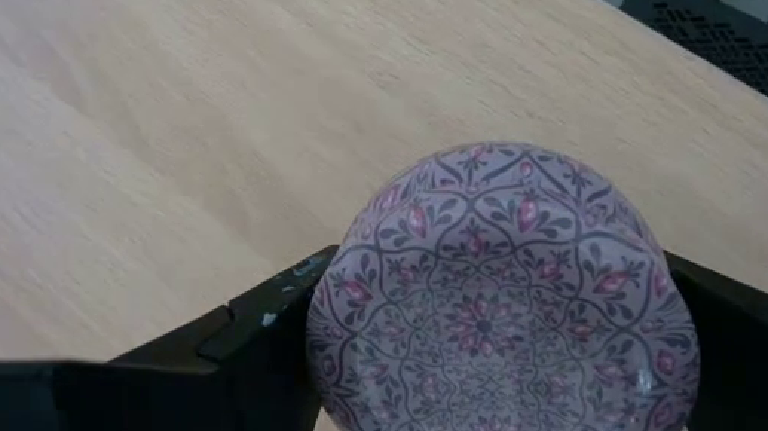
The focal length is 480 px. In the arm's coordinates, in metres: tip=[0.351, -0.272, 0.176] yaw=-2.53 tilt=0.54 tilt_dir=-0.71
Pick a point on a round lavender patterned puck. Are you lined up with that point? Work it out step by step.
Round lavender patterned puck: pixel (504, 299)
Going straight down, the gripper lands at: (485, 262)
Gap right in the image ≈ 0.005 m
Gap up in the image ≈ -0.006 m
Image right, in the arm's axes = (cos(yaw), sin(yaw)) = (cos(-2.53), sin(-2.53)) = (-0.819, -0.574)
Image up, in the arm's axes = (-sin(yaw), cos(yaw)) = (0.574, -0.819)
Move = gap right × image right + gap up × image up = 0.005 × (-0.819, -0.574) + (-0.006) × (0.574, -0.819) = (-0.008, 0.002) m
Goal = tip + move = (0.351, -0.272) + (-0.008, 0.002) = (0.343, -0.270) m
Distance to move = √((-0.008)² + 0.002²) = 0.008 m
Lined up (within 0.02 m)? 0.008 < 0.02, so yes
